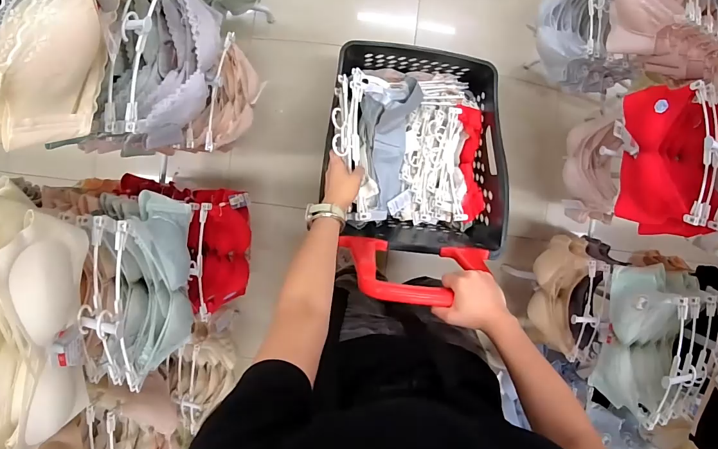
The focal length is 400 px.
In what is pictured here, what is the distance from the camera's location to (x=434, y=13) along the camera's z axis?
1.330 m

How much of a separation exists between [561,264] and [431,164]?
46.8 centimetres

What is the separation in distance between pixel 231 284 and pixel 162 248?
37.8 centimetres

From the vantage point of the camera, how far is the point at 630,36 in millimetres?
655

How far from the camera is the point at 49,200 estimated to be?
59.7 centimetres

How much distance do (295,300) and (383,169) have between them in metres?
0.459

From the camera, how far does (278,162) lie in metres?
1.321

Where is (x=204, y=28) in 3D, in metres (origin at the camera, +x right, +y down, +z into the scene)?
(-0.248, -0.314, 0.546)

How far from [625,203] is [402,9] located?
3.423 feet

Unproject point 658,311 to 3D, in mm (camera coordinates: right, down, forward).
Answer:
(578, 168, 590)

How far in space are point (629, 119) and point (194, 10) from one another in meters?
0.857

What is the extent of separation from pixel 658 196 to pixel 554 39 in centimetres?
53.8

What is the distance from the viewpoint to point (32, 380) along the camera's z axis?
30.2cm

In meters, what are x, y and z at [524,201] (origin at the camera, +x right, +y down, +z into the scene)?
(0.630, -0.085, 1.412)

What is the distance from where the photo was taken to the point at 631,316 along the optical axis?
25.28 inches

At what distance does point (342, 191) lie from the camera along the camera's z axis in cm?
64.4

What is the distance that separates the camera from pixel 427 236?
2.942ft

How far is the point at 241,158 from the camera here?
1330 mm
